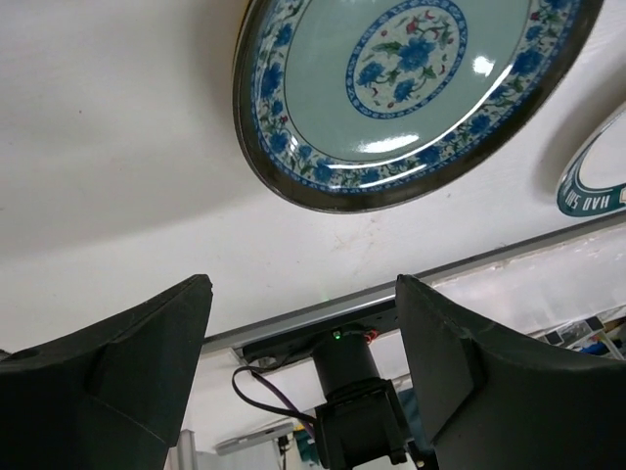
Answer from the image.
(1) From where this photo was taken, how far away is the point at (469, 197)?
A: 279 millimeters
B: 393 millimeters
Solution: A: 279 millimeters
(2) How far away from the viewer does the point at (588, 158) sit?
A: 522 millimeters
B: 269 millimeters
C: 138 millimeters
D: 1015 millimeters
Solution: B: 269 millimeters
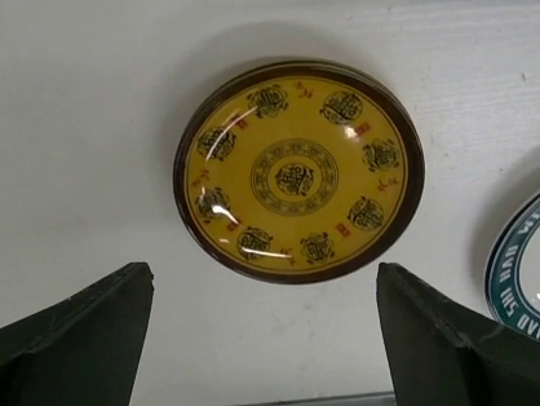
(3) From where this photo was taken, how far away is the point at (31, 85)?
A: 304 millimeters
B: 451 millimeters
C: 205 millimeters
D: 668 millimeters
Solution: A: 304 millimeters
(4) How far away from the viewer does the point at (269, 357) sit?
A: 1601 millimeters
B: 422 millimeters
C: 217 millimeters
D: 822 millimeters
Solution: B: 422 millimeters
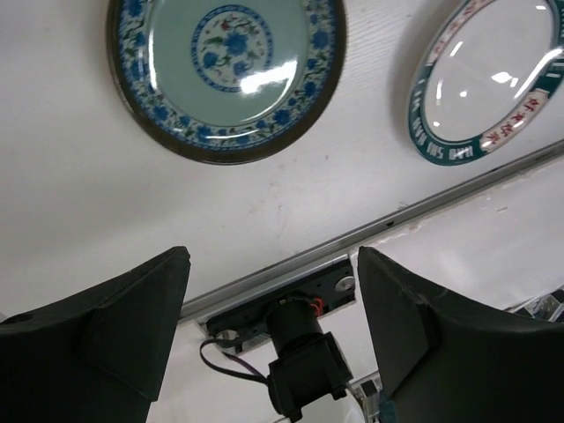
(5) From where this photo was taken, how far away is the point at (56, 138)?
A: 163 millimeters
B: 323 millimeters
C: 456 millimeters
D: 230 millimeters
Solution: D: 230 millimeters
(6) How far away from the viewer does the point at (40, 360) sit?
A: 101 millimeters
B: 60 millimeters
Solution: B: 60 millimeters
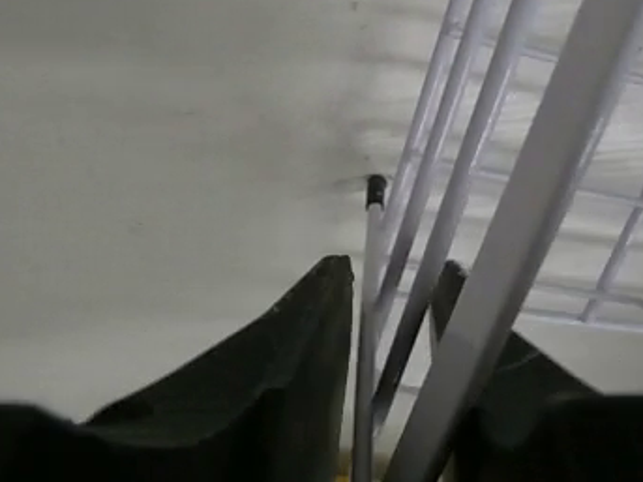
(7) From where this photo was taken, how far away is the point at (630, 377)?
A: 162 millimeters
B: 252 millimeters
Solution: B: 252 millimeters
(8) How far away from the viewer does the point at (225, 60) sit?
A: 274 millimeters
B: 176 millimeters
C: 113 millimeters
Solution: B: 176 millimeters
